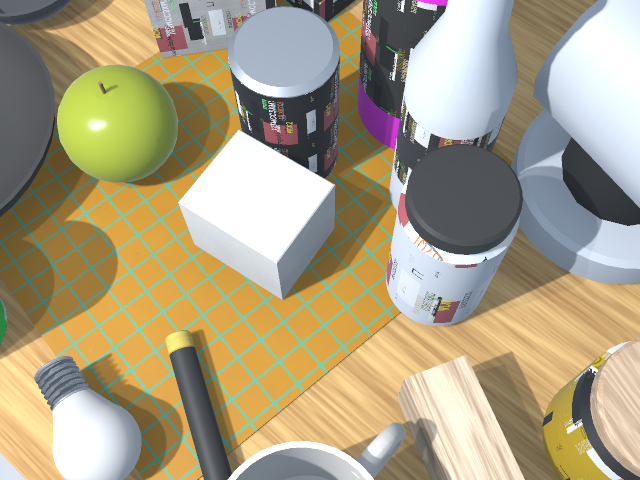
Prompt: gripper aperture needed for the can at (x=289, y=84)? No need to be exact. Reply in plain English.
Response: The physical width of the can at (x=289, y=84) comes out to 63 millimetres.

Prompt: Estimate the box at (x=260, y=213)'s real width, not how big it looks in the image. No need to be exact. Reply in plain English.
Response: Measured across, the box at (x=260, y=213) comes to 93 millimetres.

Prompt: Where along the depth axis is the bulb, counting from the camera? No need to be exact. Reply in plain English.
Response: The image puts the bulb at a depth of 426 millimetres.

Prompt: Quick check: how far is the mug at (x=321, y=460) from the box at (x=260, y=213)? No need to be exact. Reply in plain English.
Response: The mug at (x=321, y=460) and the box at (x=260, y=213) are 151 millimetres apart.

